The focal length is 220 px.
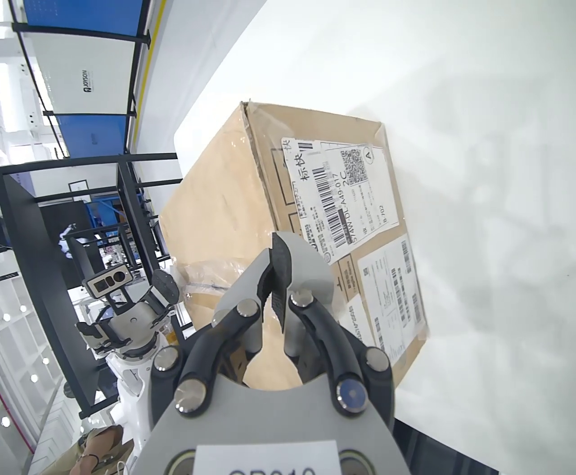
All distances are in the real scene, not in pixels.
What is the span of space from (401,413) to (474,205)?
0.293m

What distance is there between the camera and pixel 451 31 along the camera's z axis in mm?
146

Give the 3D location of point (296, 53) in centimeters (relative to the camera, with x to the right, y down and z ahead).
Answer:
(1.9, -23.5, 26.3)

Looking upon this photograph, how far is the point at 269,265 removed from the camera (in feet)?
0.359

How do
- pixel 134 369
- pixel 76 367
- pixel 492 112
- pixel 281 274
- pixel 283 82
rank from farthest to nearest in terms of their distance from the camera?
1. pixel 76 367
2. pixel 134 369
3. pixel 283 82
4. pixel 492 112
5. pixel 281 274

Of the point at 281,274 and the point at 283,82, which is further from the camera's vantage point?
the point at 283,82

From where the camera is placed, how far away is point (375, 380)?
6.6 centimetres

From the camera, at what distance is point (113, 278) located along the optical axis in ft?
1.201

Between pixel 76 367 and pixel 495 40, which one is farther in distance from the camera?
pixel 76 367

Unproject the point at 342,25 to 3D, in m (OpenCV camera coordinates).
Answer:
(0.063, -0.221, 0.209)

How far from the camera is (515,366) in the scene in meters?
0.178

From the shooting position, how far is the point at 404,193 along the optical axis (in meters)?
0.212

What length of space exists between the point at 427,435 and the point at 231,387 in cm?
36.0

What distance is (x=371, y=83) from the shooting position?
8.03 inches

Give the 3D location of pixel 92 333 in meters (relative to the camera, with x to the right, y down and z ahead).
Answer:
(-0.238, 0.117, 0.271)

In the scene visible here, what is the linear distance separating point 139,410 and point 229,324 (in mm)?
508

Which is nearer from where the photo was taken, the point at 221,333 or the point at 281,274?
the point at 221,333

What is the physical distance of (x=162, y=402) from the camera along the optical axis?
0.062 meters

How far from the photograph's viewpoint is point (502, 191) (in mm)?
155

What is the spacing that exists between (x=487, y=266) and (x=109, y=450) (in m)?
1.001

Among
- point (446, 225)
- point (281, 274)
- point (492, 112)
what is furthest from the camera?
point (446, 225)

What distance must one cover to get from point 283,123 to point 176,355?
13.3 centimetres

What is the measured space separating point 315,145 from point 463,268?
172 millimetres
